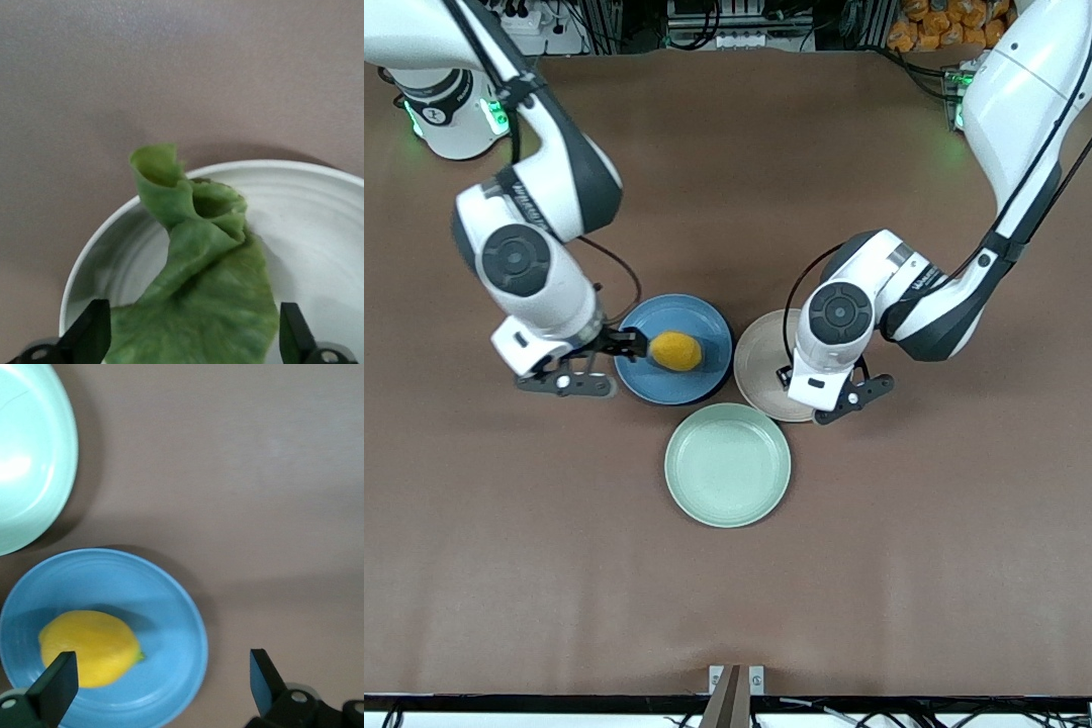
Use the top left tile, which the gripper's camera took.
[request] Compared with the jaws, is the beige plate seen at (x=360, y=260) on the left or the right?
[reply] right
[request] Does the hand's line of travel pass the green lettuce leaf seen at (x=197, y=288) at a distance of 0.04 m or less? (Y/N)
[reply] Y
